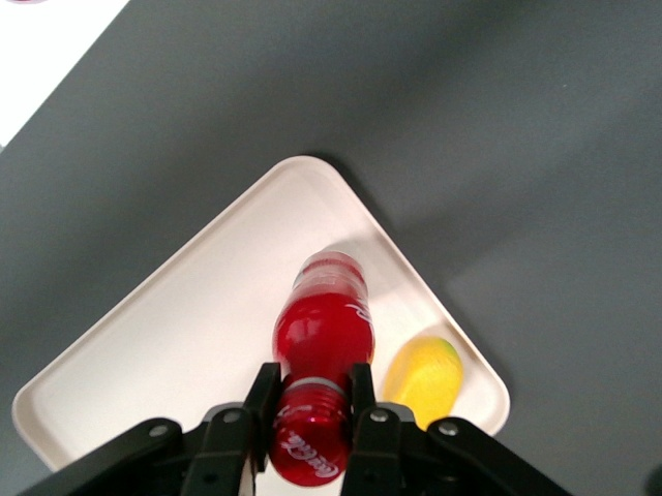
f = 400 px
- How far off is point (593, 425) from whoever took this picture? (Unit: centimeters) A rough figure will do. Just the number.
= 30
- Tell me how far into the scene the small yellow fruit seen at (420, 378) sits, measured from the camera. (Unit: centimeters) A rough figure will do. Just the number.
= 27
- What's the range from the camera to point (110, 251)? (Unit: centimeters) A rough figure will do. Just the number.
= 32
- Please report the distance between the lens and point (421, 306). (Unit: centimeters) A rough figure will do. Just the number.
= 30
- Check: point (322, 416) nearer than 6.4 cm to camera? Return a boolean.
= False
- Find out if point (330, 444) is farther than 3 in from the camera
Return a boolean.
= True
